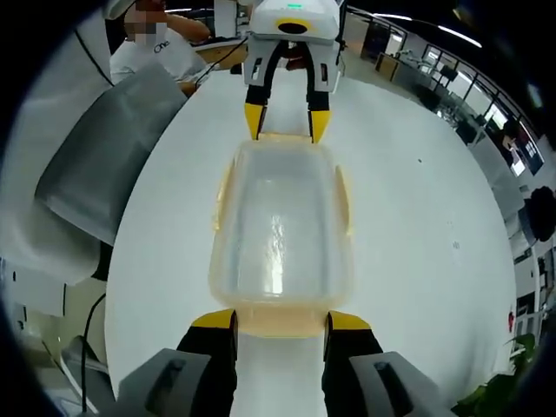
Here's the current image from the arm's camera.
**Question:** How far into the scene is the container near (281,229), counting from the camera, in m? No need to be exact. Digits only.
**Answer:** 0.21

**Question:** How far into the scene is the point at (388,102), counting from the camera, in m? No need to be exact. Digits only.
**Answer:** 0.46

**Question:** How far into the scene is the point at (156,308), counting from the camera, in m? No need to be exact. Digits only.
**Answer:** 0.17

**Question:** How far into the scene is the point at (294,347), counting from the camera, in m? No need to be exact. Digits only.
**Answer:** 0.17

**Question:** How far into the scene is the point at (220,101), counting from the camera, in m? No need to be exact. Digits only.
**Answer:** 0.37

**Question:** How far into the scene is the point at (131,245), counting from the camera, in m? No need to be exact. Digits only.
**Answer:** 0.20

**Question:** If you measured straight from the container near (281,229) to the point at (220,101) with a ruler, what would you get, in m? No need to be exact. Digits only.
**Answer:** 0.38

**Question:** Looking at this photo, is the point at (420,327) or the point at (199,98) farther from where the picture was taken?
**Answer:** point at (199,98)

